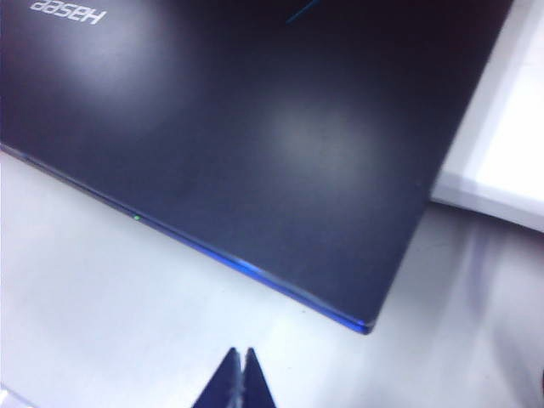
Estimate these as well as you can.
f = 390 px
1. which is deeper pixel (237, 132) or pixel (25, 359)
Reply in plain English.
That would be pixel (25, 359).
2. Work out how far the tiny green LED is from the camera's viewpoint. [mm] Reply in plain English. Not visible? Then just say "none".
The depth is 122 mm.
3. Is pixel (251, 83) less than 240 mm away from where the picture was taken?
Yep
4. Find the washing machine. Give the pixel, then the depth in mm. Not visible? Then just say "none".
none
